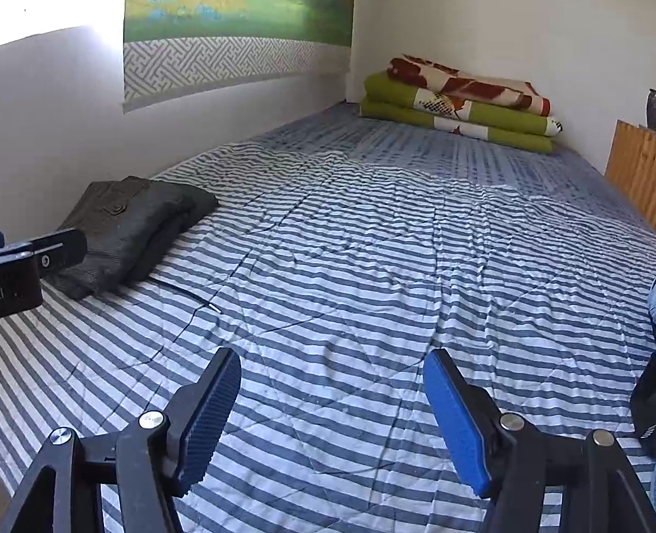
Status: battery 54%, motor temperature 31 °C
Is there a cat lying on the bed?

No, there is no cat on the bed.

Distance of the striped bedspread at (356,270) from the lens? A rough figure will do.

451 millimetres

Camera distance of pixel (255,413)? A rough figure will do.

278 millimetres

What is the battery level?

The battery is at 54%.

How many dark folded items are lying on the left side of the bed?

There is one.

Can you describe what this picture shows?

A robot's gripper is held over a bed with a striped cover, with a dark folded item on the left and a stack of folded bedding at the far end.

